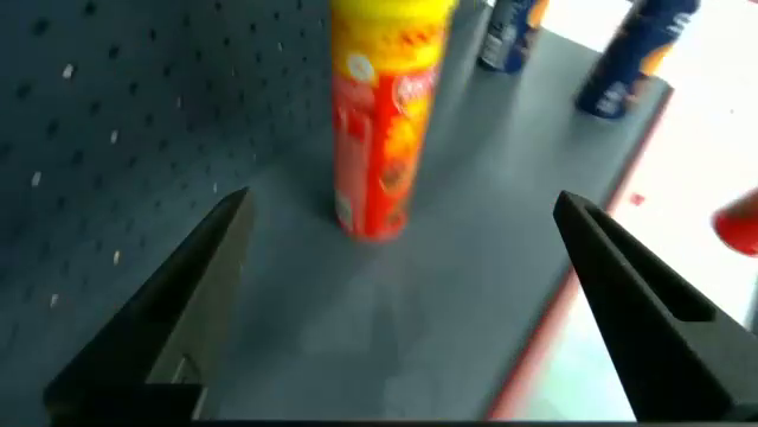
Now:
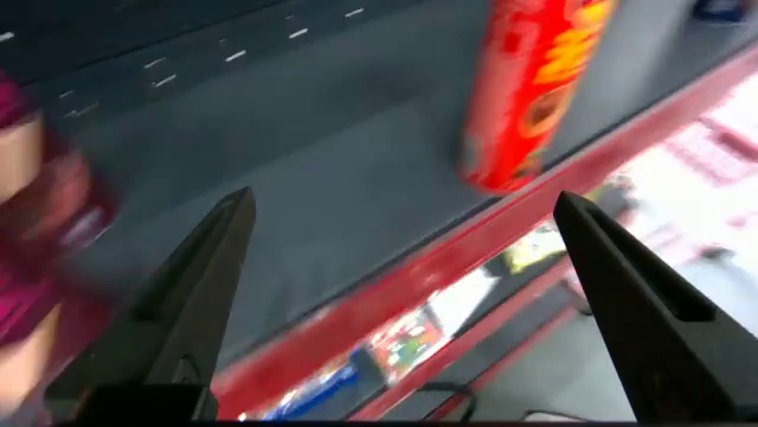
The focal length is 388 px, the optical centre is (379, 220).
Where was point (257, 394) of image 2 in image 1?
out of view
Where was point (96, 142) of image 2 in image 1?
out of view
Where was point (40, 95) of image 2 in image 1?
out of view
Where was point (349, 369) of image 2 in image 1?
out of view
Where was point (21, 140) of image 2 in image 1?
out of view
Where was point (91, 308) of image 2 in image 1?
out of view
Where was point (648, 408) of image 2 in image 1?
on the gripper
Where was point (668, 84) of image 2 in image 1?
hidden
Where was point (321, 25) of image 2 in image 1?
[193, 202]
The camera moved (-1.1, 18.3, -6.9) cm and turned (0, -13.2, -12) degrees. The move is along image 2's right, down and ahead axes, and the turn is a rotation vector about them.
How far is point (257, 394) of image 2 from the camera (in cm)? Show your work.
In image 1: out of view, so can't triangulate
Depth ≈ 24.7 cm
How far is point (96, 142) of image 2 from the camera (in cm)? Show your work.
In image 1: out of view, so can't triangulate
Depth ≈ 36.2 cm
